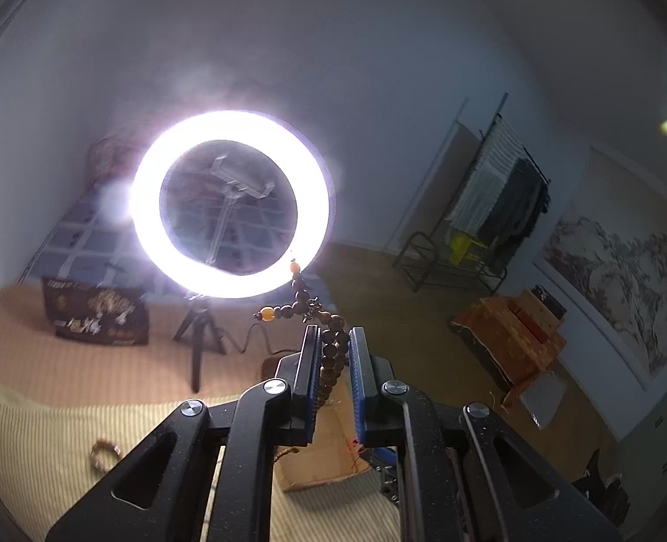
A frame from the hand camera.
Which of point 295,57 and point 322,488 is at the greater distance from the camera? point 295,57
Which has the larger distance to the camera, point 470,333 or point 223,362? point 470,333
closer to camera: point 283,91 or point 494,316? point 283,91
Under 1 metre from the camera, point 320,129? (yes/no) No
